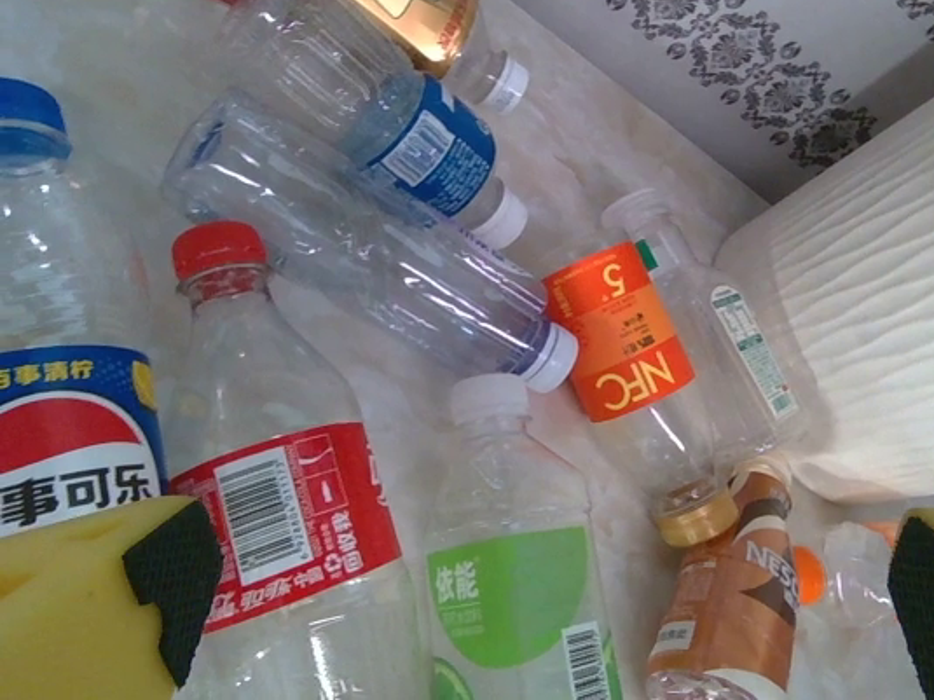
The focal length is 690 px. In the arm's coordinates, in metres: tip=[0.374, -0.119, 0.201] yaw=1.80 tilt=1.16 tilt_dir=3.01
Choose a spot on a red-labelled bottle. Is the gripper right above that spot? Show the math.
Red-labelled bottle: pixel (288, 517)
Going straight down, the gripper lands at: (228, 627)
Gap right in the picture: about 0.005 m
Gap up in the picture: about 0.027 m
Picture right, in the arm's axes = (cos(yaw), sin(yaw)) = (cos(1.80), sin(1.80)) = (-0.227, 0.974)
Picture up, in the arm's axes = (-sin(yaw), cos(yaw)) = (-0.974, -0.227)
Move = gap right * picture right + gap up * picture up = 0.005 * (-0.227, 0.974) + 0.027 * (-0.974, -0.227) = (-0.027, -0.001) m
Target = tip + move = (0.374, -0.119) + (-0.027, -0.001) = (0.347, -0.120) m
Length of the move = sqrt((-0.027)^2 + (-0.001)^2) = 0.027 m
Lined up (within 0.02 m)? 0.027 >= 0.02, so no
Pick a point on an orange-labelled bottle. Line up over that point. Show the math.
Orange-labelled bottle: pixel (620, 334)
Going straight down, the gripper lands at: (228, 627)
Gap right in the picture: about 0.144 m
Gap up in the picture: about 0.136 m
Picture right, in the arm's axes = (cos(yaw), sin(yaw)) = (cos(1.80), sin(1.80)) = (-0.227, 0.974)
Picture up, in the arm's axes = (-sin(yaw), cos(yaw)) = (-0.974, -0.227)
Move = gap right * picture right + gap up * picture up = 0.144 * (-0.227, 0.974) + 0.136 * (-0.974, -0.227) = (-0.165, 0.109) m
Target = tip + move = (0.374, -0.119) + (-0.165, 0.109) = (0.209, -0.010) m
Length of the move = sqrt((-0.165)^2 + 0.109^2) = 0.198 m
Already lined up (within 0.02 m)? 0.198 >= 0.02, so no
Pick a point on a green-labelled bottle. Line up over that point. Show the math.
Green-labelled bottle: pixel (515, 596)
Going straight down, the gripper lands at: (228, 627)
Gap right in the picture: about 0.090 m
Gap up in the picture: about 0.016 m
Picture right, in the arm's axes = (cos(yaw), sin(yaw)) = (cos(1.80), sin(1.80)) = (-0.227, 0.974)
Picture up, in the arm's axes = (-sin(yaw), cos(yaw)) = (-0.974, -0.227)
Move = gap right * picture right + gap up * picture up = 0.090 * (-0.227, 0.974) + 0.016 * (-0.974, -0.227) = (-0.036, 0.084) m
Target = tip + move = (0.374, -0.119) + (-0.036, 0.084) = (0.338, -0.035) m
Length of the move = sqrt((-0.036)^2 + 0.084^2) = 0.091 m
Already lined up (within 0.02 m)? 0.091 >= 0.02, so no
